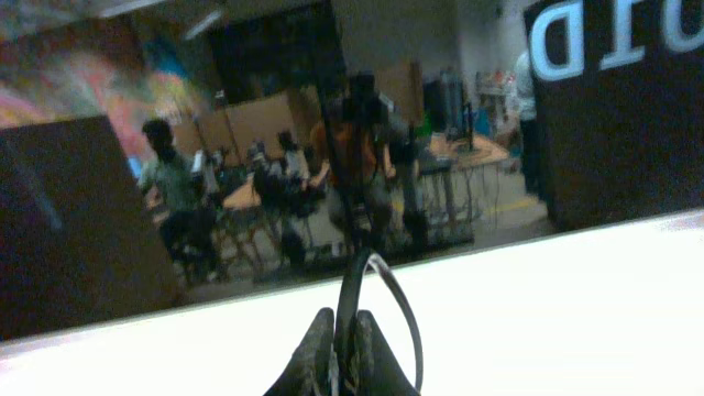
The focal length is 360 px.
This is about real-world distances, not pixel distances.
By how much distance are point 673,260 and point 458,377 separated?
1.147 feet

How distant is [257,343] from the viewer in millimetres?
559

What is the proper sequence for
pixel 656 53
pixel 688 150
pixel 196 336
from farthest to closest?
pixel 196 336, pixel 688 150, pixel 656 53

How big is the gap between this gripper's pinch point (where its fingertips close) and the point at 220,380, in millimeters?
548

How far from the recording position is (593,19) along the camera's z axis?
409 millimetres

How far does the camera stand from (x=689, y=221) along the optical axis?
0.511 m

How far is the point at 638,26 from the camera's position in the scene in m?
0.410

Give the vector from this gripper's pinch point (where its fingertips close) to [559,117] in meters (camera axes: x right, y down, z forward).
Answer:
(0.265, -0.135, 0.351)

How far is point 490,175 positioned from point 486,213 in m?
0.057

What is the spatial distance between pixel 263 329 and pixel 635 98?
610mm

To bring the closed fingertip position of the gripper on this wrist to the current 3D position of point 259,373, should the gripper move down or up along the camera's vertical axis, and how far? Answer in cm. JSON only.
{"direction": "down", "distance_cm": 23.1}

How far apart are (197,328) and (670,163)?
2.426 feet

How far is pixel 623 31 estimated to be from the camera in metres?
0.412

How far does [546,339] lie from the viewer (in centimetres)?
46.3

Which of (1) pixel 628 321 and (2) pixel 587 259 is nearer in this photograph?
(1) pixel 628 321

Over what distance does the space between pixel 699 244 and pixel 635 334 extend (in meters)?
0.177

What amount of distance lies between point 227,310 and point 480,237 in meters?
0.439

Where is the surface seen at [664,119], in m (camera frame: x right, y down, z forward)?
(0.394, -0.096, 0.441)

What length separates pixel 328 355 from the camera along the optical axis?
0.069m

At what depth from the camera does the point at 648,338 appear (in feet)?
1.417

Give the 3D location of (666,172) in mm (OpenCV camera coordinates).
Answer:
(415, -32, 462)

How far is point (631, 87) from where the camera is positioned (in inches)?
16.95

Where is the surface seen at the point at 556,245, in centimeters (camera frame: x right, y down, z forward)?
(31.4, 7.5, 53.8)

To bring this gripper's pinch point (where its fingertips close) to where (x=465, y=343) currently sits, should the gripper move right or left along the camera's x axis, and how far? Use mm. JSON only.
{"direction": "right", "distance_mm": 160}

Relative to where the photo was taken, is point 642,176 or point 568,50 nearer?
point 568,50

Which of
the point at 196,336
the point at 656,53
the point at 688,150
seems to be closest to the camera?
the point at 656,53

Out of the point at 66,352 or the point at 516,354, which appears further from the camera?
the point at 66,352
